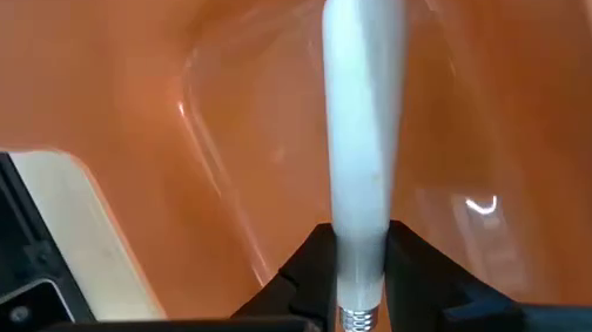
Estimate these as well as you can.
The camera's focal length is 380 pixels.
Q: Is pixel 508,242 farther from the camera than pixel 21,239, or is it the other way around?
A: Pixel 21,239.
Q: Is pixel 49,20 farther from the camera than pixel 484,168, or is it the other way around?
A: Pixel 484,168.
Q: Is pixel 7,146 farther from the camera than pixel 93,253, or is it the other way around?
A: Pixel 93,253.
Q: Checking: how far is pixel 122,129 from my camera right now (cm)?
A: 14.9 cm.
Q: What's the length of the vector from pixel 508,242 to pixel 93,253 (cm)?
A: 21.8 cm.
